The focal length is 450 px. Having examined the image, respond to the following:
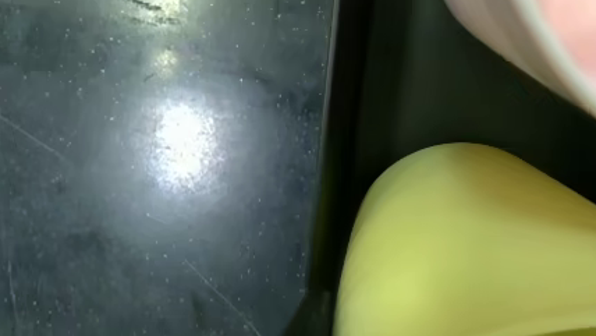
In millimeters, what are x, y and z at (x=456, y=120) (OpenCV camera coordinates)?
(46, -14, 130)

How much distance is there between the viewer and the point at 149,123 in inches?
5.48

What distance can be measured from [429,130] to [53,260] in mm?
131

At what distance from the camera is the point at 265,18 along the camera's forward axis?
0.420 ft

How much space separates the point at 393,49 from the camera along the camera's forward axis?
0.12 m

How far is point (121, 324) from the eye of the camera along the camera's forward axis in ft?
0.52

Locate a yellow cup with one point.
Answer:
(531, 290)

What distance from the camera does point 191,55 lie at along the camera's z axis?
0.13 metres

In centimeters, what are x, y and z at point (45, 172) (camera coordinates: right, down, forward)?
(-8.1, 0.1, 14.6)

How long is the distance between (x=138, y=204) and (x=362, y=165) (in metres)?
0.07

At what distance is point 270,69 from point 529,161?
80 mm

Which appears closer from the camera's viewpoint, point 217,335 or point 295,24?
point 295,24

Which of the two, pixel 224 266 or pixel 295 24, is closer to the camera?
pixel 295 24

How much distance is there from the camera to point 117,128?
14.0 centimetres

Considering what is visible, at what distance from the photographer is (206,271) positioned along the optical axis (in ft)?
0.49

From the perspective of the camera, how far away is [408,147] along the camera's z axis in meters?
0.13
